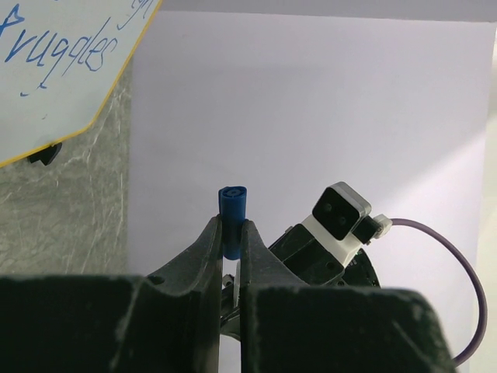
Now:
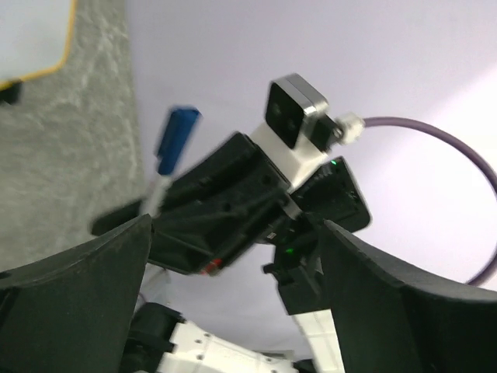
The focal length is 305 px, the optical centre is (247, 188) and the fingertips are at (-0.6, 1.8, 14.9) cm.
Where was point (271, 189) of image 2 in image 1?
[335, 274]
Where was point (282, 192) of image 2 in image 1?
[340, 276]
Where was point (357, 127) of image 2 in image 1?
[389, 225]
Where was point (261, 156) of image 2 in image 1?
[317, 245]
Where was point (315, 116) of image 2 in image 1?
[363, 217]
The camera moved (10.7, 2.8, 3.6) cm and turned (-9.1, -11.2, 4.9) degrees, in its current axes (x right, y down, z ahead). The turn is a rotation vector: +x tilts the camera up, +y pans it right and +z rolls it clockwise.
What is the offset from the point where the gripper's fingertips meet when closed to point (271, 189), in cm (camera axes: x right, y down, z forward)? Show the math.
In image 1: (335, 274)
Lens distortion: small
Corrected for the turn = (335, 274) rotated by (9.1, 11.2, -4.9) degrees = (406, 218)
Shift in x = 406 − 271 = 135 px
Pixels from centre = 406 − 247 = 159 px
Depth = (focal length × move right − pixels from centre × move ahead) ÷ shift = (305 × 10.7 − 159 × 3.6) ÷ 135 = (3263.5 − 572.4) ÷ 135 = 2691.1 ÷ 135 = 19.9 cm
Right of the camera = (x − centre x) × depth ÷ focal length = (271 − 247) × 19.9 ÷ 305 = 1.6 cm
Down from the camera = (y − centre y) × depth ÷ focal length = (189 − 188) × 19.9 ÷ 305 = 0.1 cm
From the fingertips = (right, down, depth) − fingertips = (1.6, 0.1, 19.9) − (-0.6, 1.8, 14.9) = (2.2, -1.7, 5.0) cm
Between the fingers? no
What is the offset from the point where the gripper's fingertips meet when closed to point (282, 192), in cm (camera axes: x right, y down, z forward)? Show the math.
In image 1: (340, 276)
Lens distortion: small
Corrected for the turn = (340, 276) rotated by (9.1, 11.2, -4.9) degrees = (412, 219)
Shift in x = 412 − 282 = 130 px
Pixels from centre = 412 − 247 = 165 px
Depth = (focal length × move right − pixels from centre × move ahead) ÷ shift = (305 × 10.7 − 165 × 3.6) ÷ 130 = (3263.5 − 594) ÷ 130 = 2669.5 ÷ 130 = 20.5 cm
Right of the camera = (x − centre x) × depth ÷ focal length = (282 − 247) × 20.5 ÷ 305 = 2.4 cm
Down from the camera = (y − centre y) × depth ÷ focal length = (192 − 188) × 20.5 ÷ 305 = 0.3 cm
From the fingertips = (right, down, depth) − fingertips = (2.4, 0.3, 20.5) − (-0.6, 1.8, 14.9) = (3.0, -1.5, 5.6) cm
Between the fingers? no
